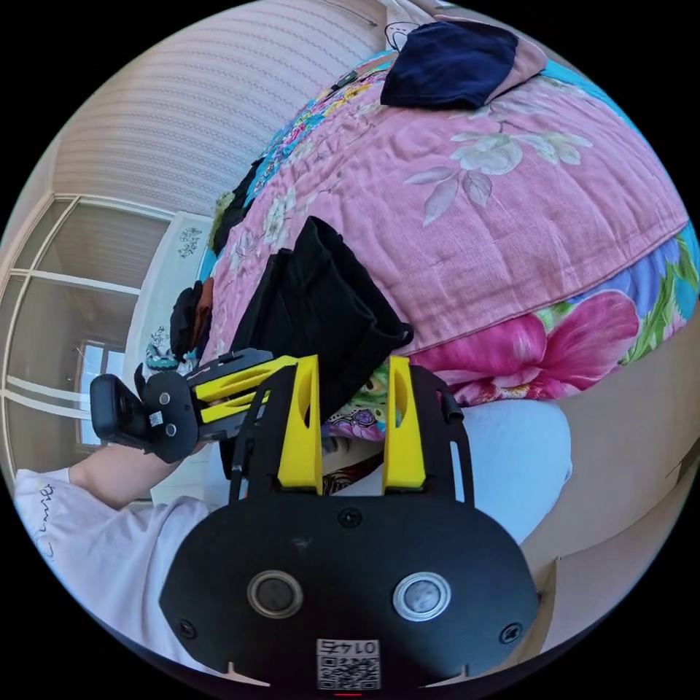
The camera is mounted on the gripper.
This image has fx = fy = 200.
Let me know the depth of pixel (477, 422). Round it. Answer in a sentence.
Pixel (477, 422) appears at a camera distance of 17 centimeters.
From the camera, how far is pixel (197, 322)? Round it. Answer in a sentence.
Pixel (197, 322) is at a depth of 79 centimeters.
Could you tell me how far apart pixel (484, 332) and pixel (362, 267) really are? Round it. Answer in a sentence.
A string stretched from pixel (484, 332) to pixel (362, 267) would measure 13 centimeters.
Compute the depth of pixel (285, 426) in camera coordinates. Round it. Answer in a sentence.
The range from the camera to pixel (285, 426) is 8 centimeters.
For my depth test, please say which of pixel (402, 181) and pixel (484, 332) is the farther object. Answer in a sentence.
From the camera's viewpoint, the farther of pixel (402, 181) and pixel (484, 332) is pixel (402, 181).
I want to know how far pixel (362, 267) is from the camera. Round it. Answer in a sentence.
Pixel (362, 267) is at a depth of 20 centimeters.
